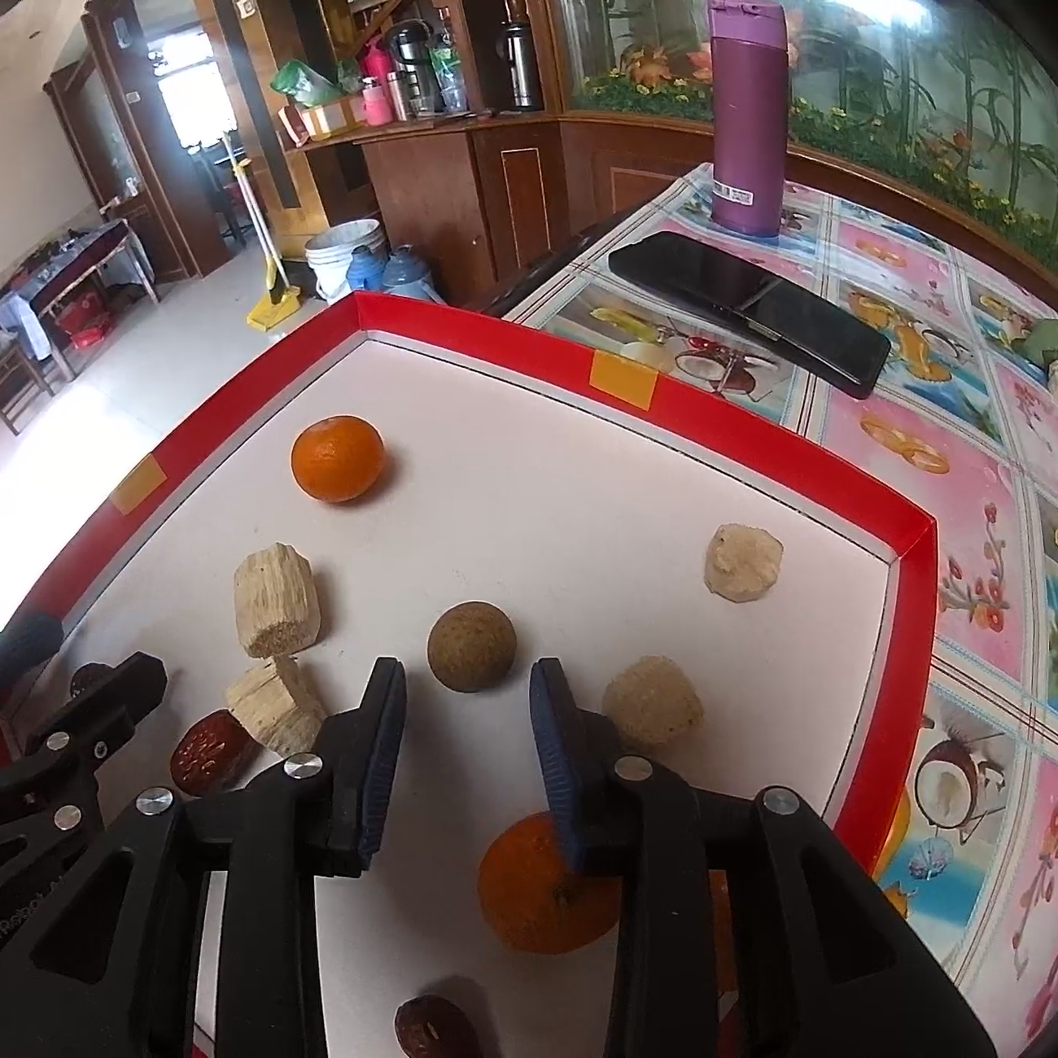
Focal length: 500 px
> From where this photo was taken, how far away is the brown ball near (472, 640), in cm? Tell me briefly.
11.6 cm.
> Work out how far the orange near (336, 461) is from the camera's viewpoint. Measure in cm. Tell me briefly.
Roughly 15.4 cm.
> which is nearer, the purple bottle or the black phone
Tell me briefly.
Going with the black phone.
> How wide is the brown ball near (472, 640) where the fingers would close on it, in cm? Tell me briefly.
Best guess: 2.2 cm.
